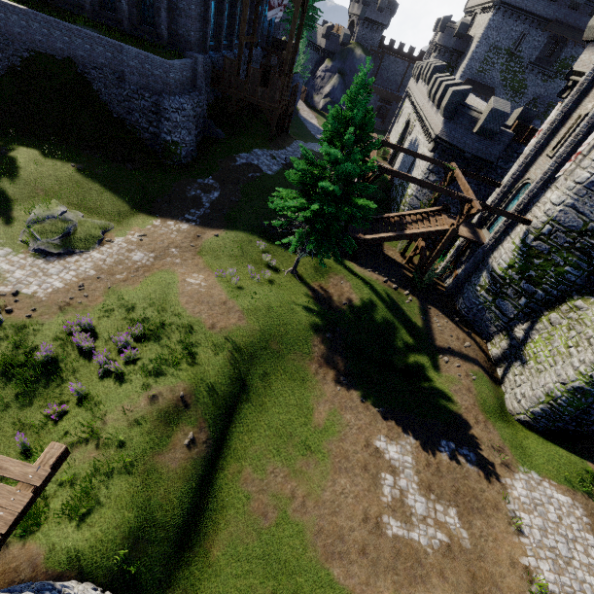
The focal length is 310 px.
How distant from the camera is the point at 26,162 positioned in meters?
20.5

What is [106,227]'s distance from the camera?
19113 millimetres

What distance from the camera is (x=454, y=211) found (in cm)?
2740

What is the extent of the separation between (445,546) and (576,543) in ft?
18.6

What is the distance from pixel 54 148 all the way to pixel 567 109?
32522mm

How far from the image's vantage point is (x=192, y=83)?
2419 centimetres

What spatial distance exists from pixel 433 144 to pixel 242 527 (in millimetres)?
29077

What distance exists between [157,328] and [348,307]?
34.7ft

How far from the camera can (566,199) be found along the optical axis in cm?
1608

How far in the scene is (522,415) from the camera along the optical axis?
53.0 ft

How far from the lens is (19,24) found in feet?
69.6

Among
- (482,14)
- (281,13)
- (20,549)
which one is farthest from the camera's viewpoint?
(482,14)

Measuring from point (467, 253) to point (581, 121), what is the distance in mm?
9470

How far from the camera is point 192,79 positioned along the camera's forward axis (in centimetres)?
2400

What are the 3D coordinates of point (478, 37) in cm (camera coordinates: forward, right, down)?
(4527, 2615, -3737)

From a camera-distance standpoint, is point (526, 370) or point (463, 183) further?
point (463, 183)

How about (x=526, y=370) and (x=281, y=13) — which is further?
(x=281, y=13)

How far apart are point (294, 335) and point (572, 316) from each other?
14.7 m

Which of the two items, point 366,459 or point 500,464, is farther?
point 500,464

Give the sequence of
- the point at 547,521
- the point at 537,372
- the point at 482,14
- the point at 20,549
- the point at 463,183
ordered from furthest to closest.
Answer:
the point at 482,14 → the point at 463,183 → the point at 537,372 → the point at 547,521 → the point at 20,549

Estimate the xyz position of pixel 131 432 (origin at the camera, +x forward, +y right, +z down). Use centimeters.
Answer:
(1042, -558, 456)

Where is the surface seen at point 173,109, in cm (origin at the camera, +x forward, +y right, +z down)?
(2217, -879, -1332)

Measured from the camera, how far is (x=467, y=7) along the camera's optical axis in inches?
2210
